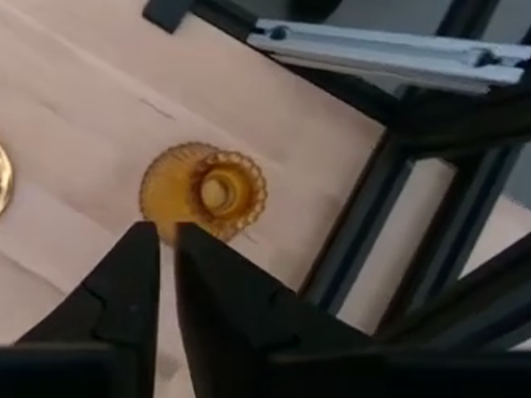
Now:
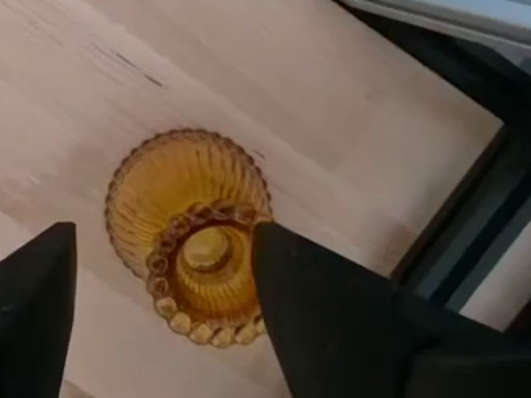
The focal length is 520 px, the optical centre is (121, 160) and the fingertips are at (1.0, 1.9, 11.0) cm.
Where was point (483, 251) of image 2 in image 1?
[382, 203]
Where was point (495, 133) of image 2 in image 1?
[381, 134]
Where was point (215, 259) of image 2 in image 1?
[223, 199]
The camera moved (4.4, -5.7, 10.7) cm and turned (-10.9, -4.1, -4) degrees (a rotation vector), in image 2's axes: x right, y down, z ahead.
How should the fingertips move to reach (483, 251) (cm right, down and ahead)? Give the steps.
Same point in image 1: (382, 203)
Lens distortion: small
Corrected for the turn = (382, 203) rotated by (10.9, 4.1, 4) degrees = (430, 124)
Disparity in y = 124 - 251 = -127 px
Pixels from centre = 124 - 160 = -36 px
Depth = (focal length * move down - pixels from centre * move ahead) / disparity = (520 * (-5.7) - (-36) * 10.7) / (-127) = (-2964 - (-385.2)) / (-127) = -2578.8 / (-127) = 20.3 cm
Right of the camera: about 14.4 cm
Down from the camera: about 3.6 cm
Offset = (right, down, depth) - fingertips = (14.4, 3.6, 20.3) - (1.0, 1.9, 11.0) = (13.4, 1.7, 9.3) cm
Between the fingers? no
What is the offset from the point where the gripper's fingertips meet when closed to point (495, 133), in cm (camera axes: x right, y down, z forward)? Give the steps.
Same point in image 1: (381, 134)
Lens distortion: small
Corrected for the turn = (381, 134) rotated by (10.9, 4.1, 4) degrees = (442, 51)
Disparity in y = 51 - 133 = -82 px
Pixels from centre = 51 - 160 = -109 px
Depth = (focal length * move down - pixels from centre * move ahead) / disparity = (520 * (-5.7) - (-109) * 10.7) / (-82) = (-2964 - (-1166.3)) / (-82) = -1797.7 / (-82) = 21.9 cm
Right of the camera: about 16.0 cm
Down from the camera: about -1.1 cm
Offset = (right, down, depth) - fingertips = (16.0, -1.1, 21.9) - (1.0, 1.9, 11.0) = (15.0, -3.0, 10.9) cm
Between the fingers? no
